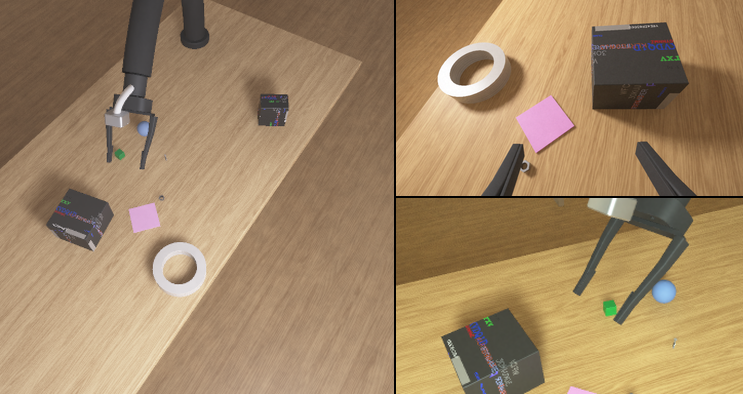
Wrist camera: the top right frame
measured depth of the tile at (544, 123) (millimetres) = 234
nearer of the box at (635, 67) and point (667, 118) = box at (635, 67)
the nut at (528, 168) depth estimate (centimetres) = 20.3
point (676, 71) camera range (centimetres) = 17.9
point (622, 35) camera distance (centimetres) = 21.4
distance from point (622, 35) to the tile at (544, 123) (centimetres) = 16.2
